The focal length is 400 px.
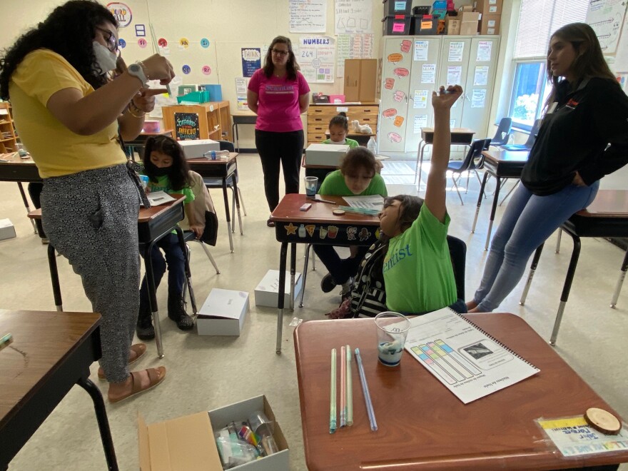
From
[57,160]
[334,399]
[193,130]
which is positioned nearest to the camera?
[334,399]

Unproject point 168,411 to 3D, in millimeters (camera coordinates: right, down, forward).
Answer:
(-594, 716, 1620)

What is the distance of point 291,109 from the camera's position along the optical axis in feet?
10.8

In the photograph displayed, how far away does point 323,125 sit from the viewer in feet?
20.6

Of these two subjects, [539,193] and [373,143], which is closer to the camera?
[539,193]

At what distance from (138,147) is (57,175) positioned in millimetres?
3528

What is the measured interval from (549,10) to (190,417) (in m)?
6.04

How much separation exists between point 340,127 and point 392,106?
3.47 meters

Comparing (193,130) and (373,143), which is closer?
(373,143)

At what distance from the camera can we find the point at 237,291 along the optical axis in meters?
2.37

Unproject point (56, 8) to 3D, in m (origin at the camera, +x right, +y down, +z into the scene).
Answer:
(-0.78, -0.69, 1.21)

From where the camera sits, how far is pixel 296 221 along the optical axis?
5.74ft

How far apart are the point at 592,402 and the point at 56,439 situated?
5.69 feet

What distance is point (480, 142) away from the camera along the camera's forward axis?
4180 millimetres

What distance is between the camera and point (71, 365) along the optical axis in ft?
2.91

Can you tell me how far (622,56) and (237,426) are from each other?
13.5 ft

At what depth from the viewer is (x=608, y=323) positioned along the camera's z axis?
225 centimetres

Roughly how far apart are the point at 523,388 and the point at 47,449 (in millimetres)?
1614

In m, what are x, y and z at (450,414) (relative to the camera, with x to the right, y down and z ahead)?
(0.25, 0.33, 0.74)

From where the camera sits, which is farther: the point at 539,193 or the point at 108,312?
the point at 539,193

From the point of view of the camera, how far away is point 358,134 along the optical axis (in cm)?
430

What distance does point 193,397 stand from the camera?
1.70 m

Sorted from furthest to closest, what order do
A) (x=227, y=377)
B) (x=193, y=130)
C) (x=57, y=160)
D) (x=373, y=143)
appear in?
(x=193, y=130), (x=373, y=143), (x=227, y=377), (x=57, y=160)
